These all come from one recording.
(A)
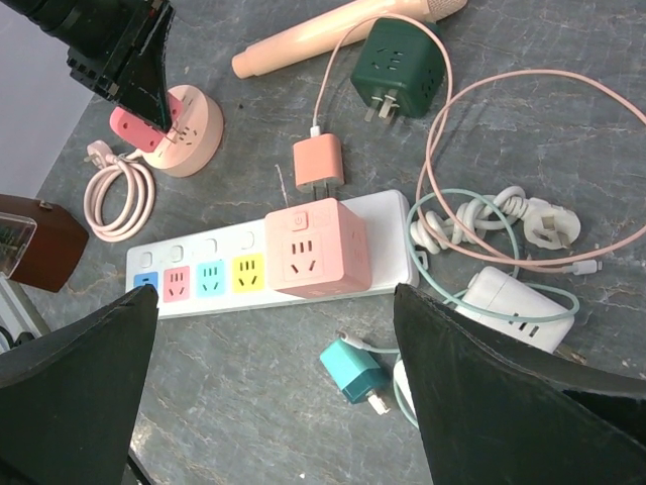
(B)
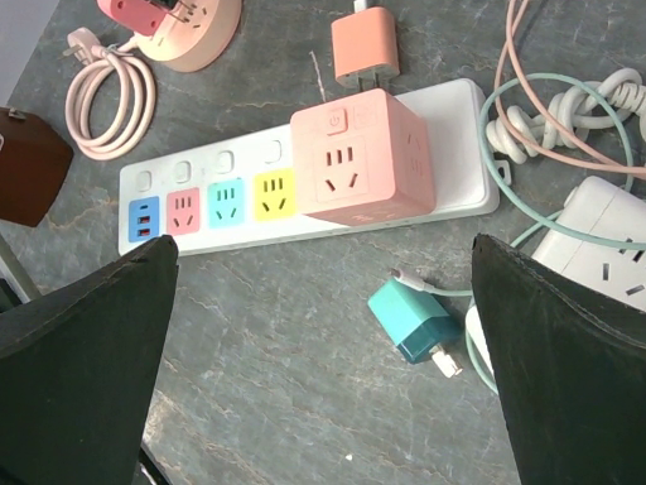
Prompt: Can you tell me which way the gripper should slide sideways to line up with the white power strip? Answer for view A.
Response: left

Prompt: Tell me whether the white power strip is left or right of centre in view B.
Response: left

